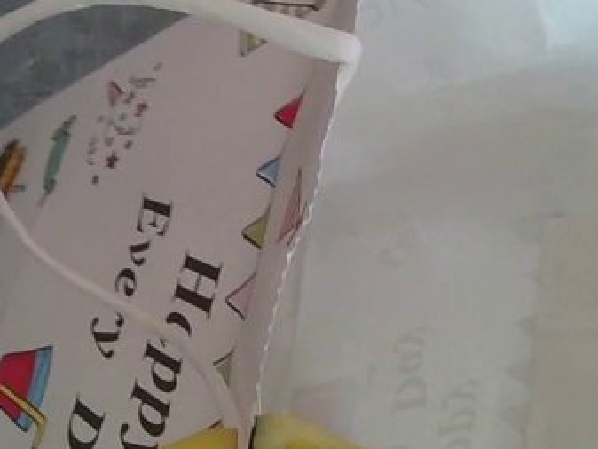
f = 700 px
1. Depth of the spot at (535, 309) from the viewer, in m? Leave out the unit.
0.227
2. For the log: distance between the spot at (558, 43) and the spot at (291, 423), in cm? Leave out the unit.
12.4
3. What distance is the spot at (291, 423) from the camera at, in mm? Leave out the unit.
89
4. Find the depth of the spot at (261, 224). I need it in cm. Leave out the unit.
11.7
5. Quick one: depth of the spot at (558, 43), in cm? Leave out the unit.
17.1
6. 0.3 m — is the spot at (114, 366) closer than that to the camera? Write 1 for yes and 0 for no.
1
